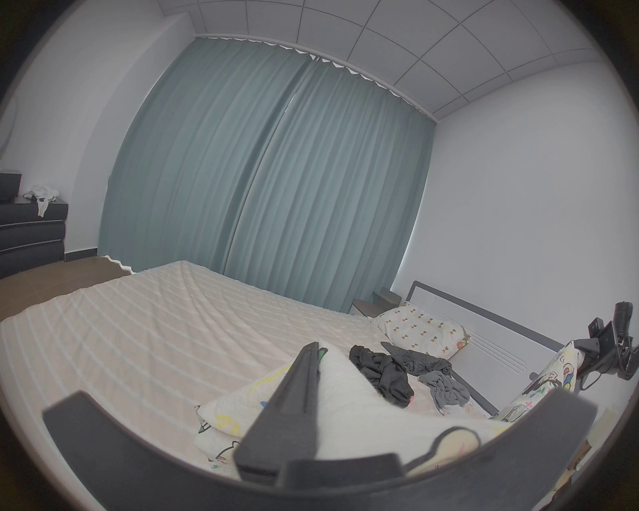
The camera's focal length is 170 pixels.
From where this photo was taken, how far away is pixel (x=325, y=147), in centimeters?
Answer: 143.1 cm
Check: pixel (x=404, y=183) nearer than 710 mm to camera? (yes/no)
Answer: no
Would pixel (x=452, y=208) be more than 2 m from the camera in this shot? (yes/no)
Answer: no
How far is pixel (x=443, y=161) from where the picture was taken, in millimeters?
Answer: 1458 mm
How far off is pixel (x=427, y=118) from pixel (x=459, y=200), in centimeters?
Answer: 134.7 cm
